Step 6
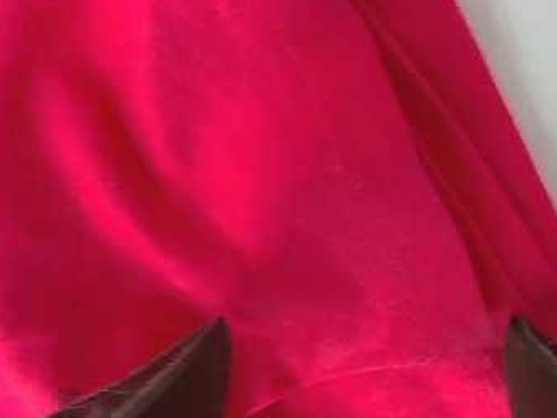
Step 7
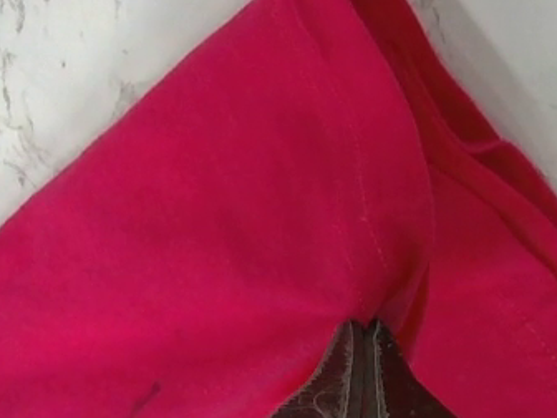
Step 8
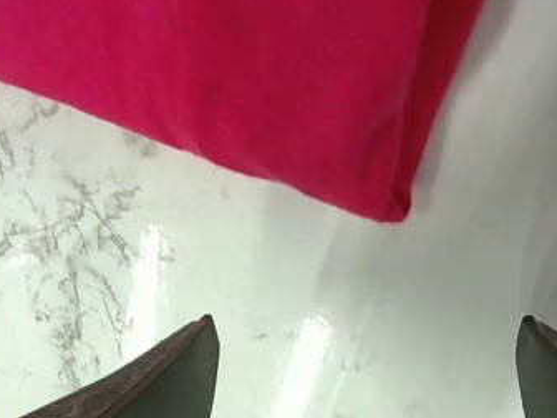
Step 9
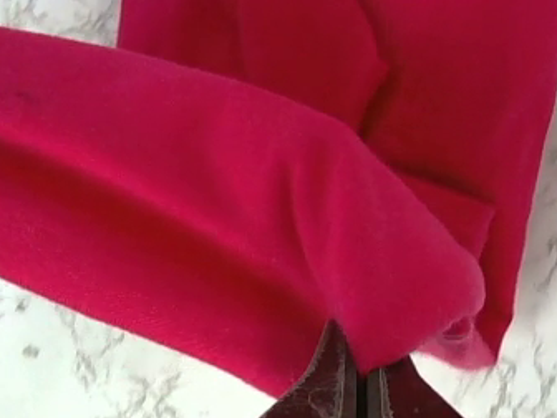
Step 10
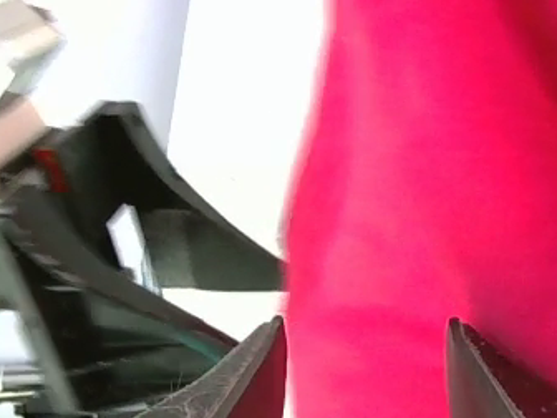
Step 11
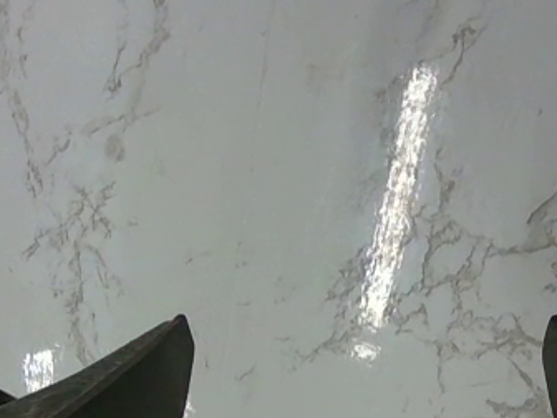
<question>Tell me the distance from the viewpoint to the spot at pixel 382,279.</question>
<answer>26.9 centimeters</answer>
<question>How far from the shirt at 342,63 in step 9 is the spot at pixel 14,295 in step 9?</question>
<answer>22.3 centimeters</answer>
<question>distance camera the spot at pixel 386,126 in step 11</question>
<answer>25.9 centimeters</answer>
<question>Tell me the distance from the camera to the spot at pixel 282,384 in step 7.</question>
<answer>21.1 centimeters</answer>
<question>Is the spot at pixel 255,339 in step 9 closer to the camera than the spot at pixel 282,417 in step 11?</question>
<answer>yes</answer>
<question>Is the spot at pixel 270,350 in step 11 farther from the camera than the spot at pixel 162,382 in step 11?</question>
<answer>yes</answer>
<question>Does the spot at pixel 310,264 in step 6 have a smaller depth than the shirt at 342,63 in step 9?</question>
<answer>yes</answer>
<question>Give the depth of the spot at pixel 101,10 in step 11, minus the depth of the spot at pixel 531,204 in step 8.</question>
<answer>18.9 centimeters</answer>
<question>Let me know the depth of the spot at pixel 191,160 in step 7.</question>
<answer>20.4 centimeters</answer>
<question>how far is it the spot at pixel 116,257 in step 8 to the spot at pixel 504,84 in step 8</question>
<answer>13.5 centimeters</answer>
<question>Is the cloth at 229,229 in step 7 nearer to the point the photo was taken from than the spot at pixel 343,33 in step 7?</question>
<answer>no</answer>
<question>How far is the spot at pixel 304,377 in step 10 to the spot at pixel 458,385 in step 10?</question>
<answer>8.5 centimeters</answer>
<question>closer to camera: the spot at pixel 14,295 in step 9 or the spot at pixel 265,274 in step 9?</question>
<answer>the spot at pixel 265,274 in step 9</answer>
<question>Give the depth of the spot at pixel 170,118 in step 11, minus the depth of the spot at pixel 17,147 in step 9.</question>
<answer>17.3 centimeters</answer>
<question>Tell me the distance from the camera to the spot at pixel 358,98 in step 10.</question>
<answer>19.2 centimeters</answer>
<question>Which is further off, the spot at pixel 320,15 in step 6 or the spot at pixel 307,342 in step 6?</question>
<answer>the spot at pixel 307,342 in step 6</answer>
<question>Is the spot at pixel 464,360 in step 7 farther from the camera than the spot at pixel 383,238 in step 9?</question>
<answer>yes</answer>
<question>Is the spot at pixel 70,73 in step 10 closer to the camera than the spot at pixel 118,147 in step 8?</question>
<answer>no</answer>
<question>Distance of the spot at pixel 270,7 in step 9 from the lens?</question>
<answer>24.5 centimeters</answer>
